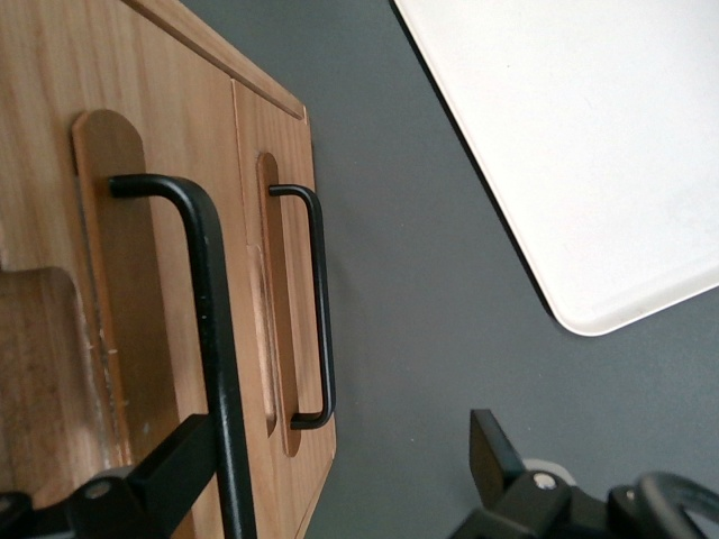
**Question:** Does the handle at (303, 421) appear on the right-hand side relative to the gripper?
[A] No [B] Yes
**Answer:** A

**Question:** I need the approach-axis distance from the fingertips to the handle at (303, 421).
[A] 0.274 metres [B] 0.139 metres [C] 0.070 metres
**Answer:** B

